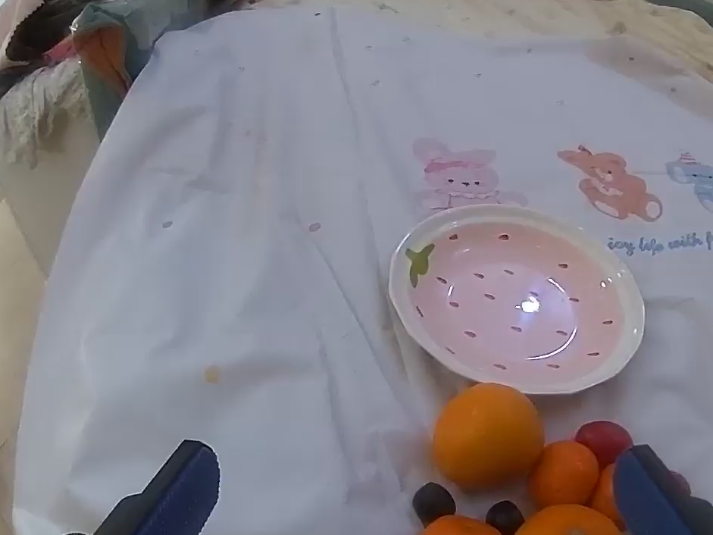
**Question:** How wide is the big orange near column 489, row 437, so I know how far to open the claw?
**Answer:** Measured across, the big orange near column 489, row 437 comes to 6.3 centimeters.

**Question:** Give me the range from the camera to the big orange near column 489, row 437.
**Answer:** The depth of the big orange near column 489, row 437 is 23.9 centimeters.

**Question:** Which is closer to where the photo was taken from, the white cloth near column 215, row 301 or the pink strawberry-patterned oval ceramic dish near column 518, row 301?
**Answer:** Of the white cloth near column 215, row 301 and the pink strawberry-patterned oval ceramic dish near column 518, row 301, the camera is closer to the white cloth.

